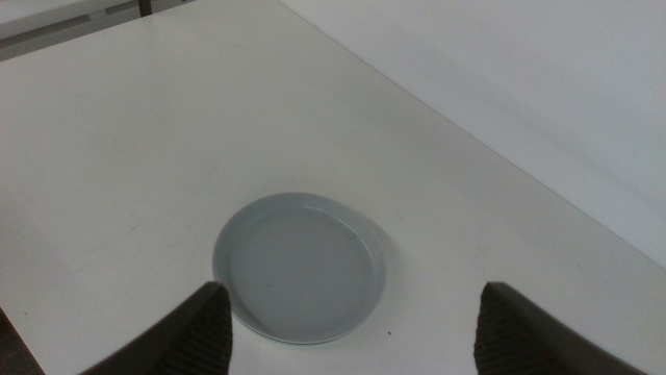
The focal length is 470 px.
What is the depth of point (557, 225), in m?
0.623
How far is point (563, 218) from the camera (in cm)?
63.3
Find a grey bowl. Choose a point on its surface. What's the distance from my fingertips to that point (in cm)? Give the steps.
Where the fingertips would meet: pixel (359, 312), depth ≈ 11.9 cm
Grey bowl: pixel (299, 266), depth ≈ 52.4 cm
Forward = object depth − fingertip depth = 52.4 − 11.9 = 40.5 cm
Right of the fingertips ≈ -4.5 cm
Down from the fingertips ≈ 5.7 cm
Straight-line distance = √(forward² + right² + down²) = √(40.5² + (-4.5)² + 5.7²) = 41.1 cm
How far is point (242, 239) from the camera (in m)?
0.534
